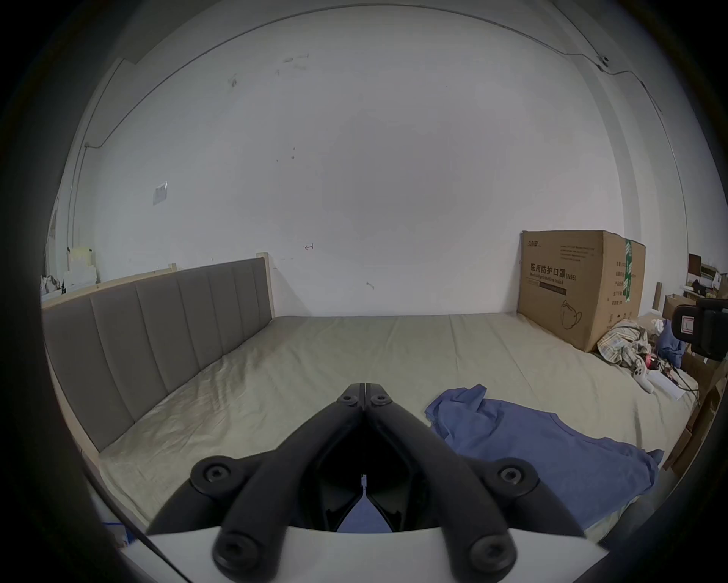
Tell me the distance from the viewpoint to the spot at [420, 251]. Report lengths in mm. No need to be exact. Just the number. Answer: 1096
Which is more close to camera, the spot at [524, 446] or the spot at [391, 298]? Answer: spot at [524, 446]
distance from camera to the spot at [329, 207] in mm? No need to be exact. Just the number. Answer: 1079
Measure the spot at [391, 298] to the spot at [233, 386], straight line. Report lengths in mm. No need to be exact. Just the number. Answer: 868
